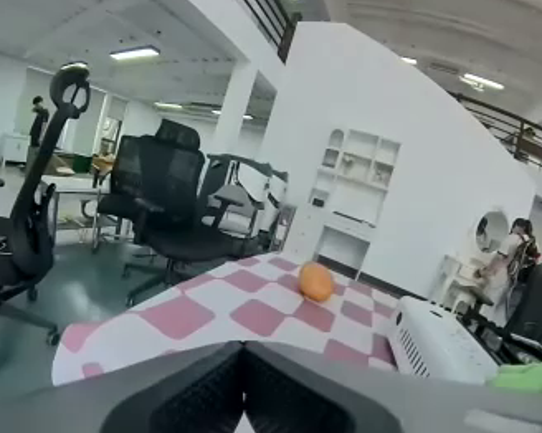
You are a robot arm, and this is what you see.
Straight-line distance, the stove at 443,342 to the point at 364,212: 3.23 m.
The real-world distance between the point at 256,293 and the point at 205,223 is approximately 1.85 m.
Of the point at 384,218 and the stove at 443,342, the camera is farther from the point at 384,218.
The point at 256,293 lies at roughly 0.41 m from the camera.
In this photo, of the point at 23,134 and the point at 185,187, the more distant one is the point at 23,134.
